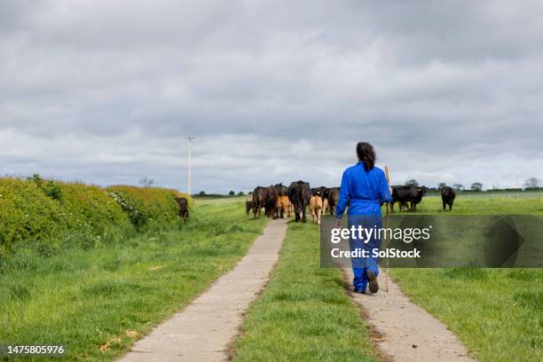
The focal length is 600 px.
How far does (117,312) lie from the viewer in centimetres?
790

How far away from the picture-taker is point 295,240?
2047cm

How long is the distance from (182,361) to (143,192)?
24882 mm

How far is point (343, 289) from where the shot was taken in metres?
10.3

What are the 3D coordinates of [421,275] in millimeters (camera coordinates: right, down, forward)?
(3089, 1941, 12383)

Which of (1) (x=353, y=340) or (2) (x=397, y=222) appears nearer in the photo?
(1) (x=353, y=340)

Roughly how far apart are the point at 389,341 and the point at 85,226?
1494cm

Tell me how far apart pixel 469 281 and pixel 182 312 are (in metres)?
6.14

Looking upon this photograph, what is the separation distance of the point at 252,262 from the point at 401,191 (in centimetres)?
3093

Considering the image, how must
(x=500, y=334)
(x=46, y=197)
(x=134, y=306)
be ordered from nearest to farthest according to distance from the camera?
(x=500, y=334) < (x=134, y=306) < (x=46, y=197)

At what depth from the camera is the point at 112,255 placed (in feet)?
51.5

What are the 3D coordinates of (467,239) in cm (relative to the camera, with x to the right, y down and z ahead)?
(659, 196, 2031)

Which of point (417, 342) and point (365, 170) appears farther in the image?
point (365, 170)

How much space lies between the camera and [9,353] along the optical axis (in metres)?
5.78

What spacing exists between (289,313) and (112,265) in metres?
7.03

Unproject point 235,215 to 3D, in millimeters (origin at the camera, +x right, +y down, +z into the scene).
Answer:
(-2773, 2636, 46531)

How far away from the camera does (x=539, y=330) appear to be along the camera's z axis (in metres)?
7.23

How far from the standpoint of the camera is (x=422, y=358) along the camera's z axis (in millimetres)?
5938

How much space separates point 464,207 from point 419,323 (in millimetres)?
39607

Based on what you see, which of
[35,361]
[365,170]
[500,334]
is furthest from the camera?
[365,170]

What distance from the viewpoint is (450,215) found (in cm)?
3353

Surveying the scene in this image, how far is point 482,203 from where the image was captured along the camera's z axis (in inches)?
1980
